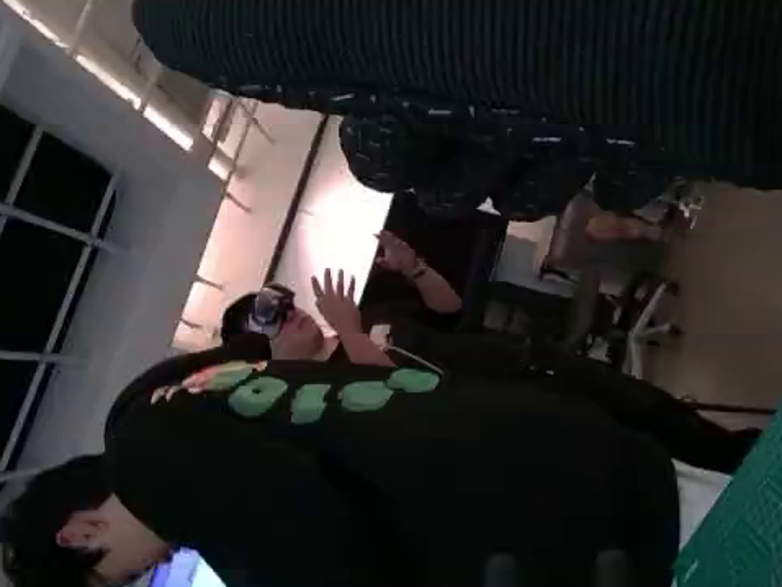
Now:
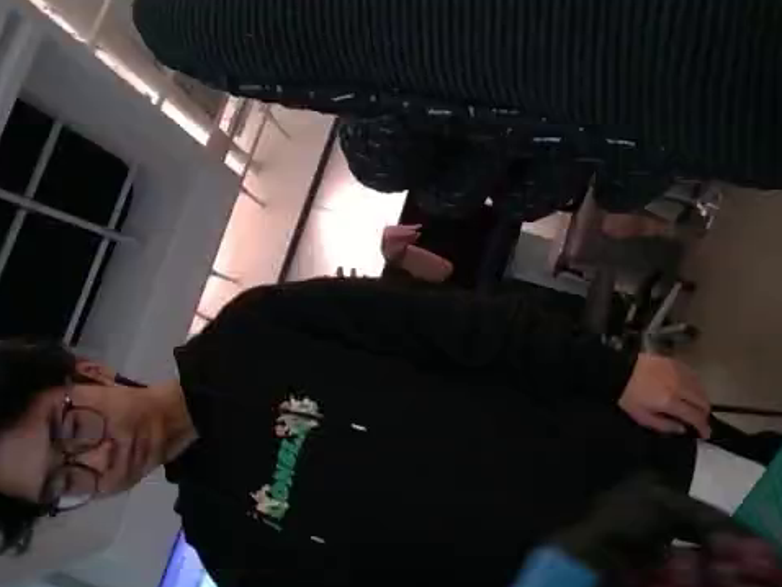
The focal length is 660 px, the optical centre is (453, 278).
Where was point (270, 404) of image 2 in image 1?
moved
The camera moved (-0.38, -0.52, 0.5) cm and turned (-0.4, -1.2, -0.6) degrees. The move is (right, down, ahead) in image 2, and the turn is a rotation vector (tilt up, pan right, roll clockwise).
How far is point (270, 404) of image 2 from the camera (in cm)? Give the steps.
Same point in image 1: it moved, so can't triangulate
Estimated depth ≈ 68.9 cm
